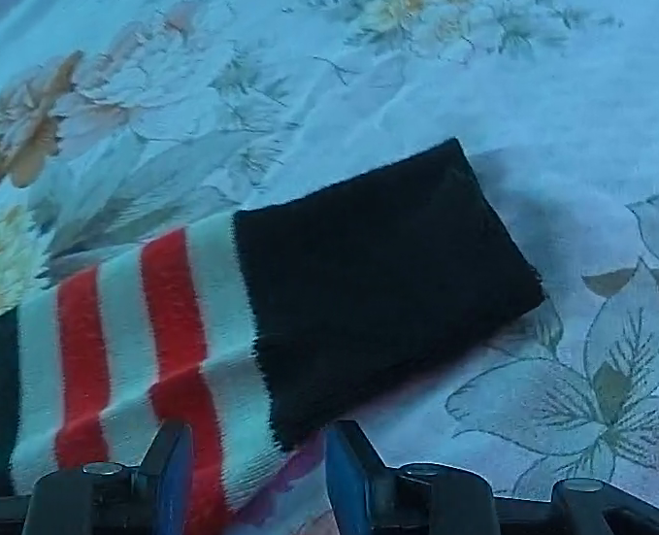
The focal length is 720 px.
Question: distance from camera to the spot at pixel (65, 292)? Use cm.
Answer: 24.7 centimeters

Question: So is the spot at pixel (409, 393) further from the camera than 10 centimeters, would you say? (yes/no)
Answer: Yes

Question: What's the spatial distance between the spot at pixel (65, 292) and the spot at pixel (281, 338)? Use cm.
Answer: 9.4 centimeters

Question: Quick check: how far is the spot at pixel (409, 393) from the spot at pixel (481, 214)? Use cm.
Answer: 5.4 centimeters

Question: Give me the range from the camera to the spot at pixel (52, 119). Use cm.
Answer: 35.1 centimeters

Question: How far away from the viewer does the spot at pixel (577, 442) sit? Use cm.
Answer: 15.7 centimeters

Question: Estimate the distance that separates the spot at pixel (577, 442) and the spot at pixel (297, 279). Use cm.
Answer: 9.3 centimeters

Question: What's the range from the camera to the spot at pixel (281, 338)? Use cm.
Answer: 20.0 centimeters

